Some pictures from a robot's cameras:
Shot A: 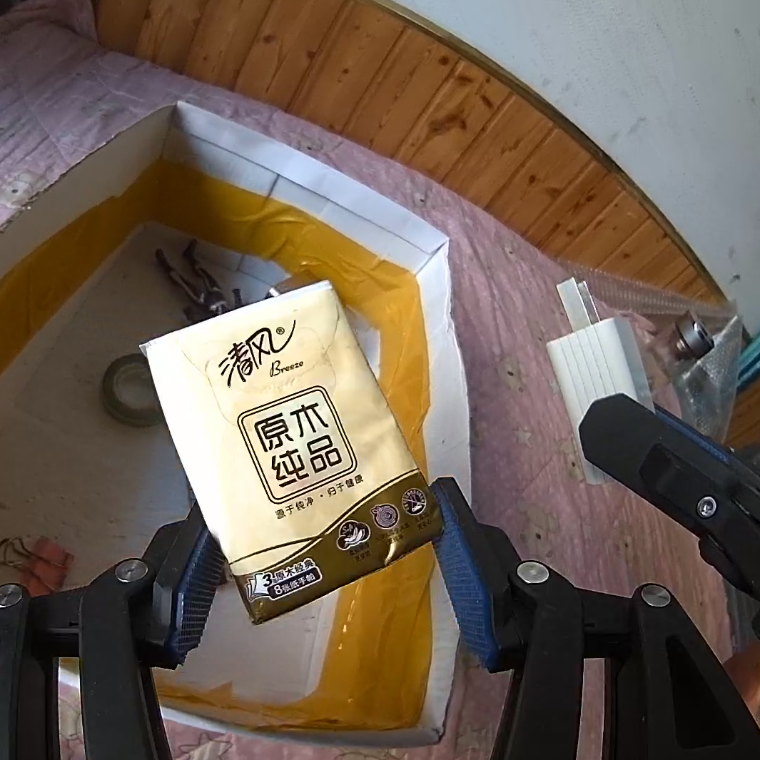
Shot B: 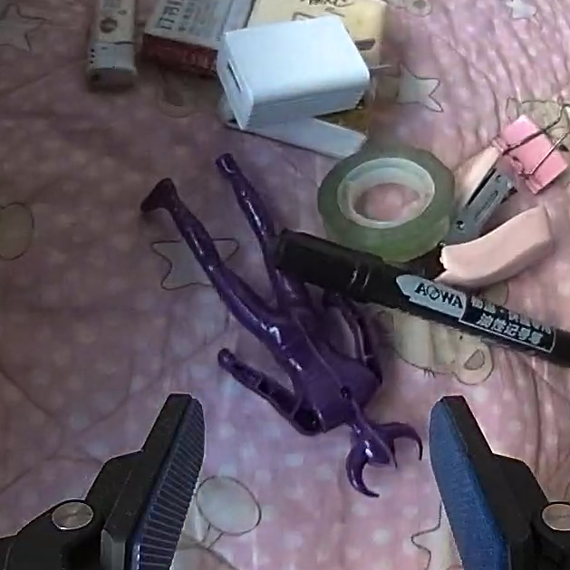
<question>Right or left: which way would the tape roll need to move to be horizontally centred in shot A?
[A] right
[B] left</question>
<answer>A</answer>
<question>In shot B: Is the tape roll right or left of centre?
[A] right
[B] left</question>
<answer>A</answer>
